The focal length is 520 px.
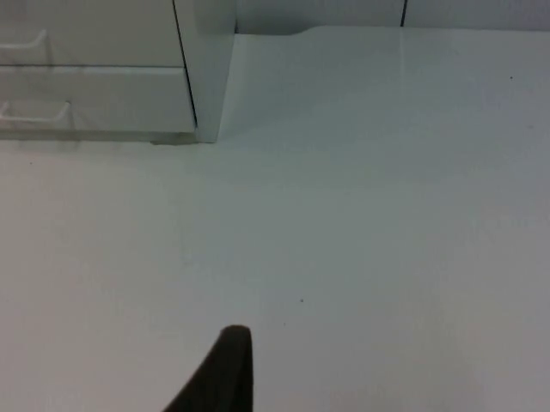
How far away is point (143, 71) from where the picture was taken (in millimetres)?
501

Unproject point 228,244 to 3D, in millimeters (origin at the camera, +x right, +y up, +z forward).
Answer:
(-42, -22, 484)

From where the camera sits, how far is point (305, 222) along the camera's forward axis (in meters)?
0.496

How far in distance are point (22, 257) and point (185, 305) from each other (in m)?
0.163

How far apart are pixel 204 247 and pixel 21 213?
0.620 ft

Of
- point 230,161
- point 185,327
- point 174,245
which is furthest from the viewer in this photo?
point 230,161

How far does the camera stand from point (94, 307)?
1.467 feet

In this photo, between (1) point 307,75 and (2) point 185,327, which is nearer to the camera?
(2) point 185,327

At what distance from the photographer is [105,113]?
21.48 inches

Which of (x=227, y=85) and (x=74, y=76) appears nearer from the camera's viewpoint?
(x=74, y=76)

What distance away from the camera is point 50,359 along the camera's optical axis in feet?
1.377

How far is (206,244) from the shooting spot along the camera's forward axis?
19.08 inches

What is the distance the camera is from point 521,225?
0.485 meters

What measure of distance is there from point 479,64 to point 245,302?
1.384ft

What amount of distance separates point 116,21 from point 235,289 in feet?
0.849

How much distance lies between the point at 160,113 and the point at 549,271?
0.394 metres

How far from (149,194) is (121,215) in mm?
36

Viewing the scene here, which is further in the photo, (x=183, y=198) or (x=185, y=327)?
(x=183, y=198)

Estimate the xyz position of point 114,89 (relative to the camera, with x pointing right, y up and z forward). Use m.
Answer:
(-0.157, 0.130, 0.520)

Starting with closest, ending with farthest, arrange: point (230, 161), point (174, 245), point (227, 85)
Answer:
point (174, 245), point (230, 161), point (227, 85)

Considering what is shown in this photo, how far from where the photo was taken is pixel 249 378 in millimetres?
110

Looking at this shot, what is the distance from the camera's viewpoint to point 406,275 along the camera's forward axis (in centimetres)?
45.5

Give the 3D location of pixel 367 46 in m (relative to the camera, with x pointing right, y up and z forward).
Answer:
(0.119, 0.222, 0.671)
